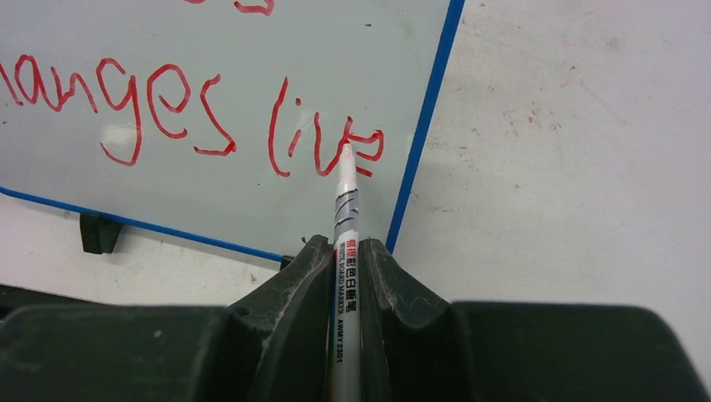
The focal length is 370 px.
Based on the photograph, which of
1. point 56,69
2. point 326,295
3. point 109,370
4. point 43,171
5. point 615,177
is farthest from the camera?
point 615,177

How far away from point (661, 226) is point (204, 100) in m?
0.362

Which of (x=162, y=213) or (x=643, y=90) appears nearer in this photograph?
(x=162, y=213)

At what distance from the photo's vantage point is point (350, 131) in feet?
0.639

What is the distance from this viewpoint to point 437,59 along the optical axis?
0.553 ft

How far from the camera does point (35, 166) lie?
0.805 ft

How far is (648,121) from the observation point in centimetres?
33.1

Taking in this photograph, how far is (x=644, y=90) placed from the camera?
13.44 inches

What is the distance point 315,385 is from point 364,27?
14.9 cm

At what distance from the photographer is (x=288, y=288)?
0.088 m

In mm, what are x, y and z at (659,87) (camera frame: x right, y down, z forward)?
(292, -108, 343)

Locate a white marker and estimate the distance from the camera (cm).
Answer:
(345, 202), 15.3 cm

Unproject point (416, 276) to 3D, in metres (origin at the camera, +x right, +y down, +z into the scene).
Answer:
(0.049, 0.059, 0.280)

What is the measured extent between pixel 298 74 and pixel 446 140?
172 millimetres

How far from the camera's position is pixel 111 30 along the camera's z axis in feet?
0.615

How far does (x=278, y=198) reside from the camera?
0.226 meters

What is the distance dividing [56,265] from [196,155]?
0.157 m

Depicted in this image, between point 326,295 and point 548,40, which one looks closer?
point 326,295
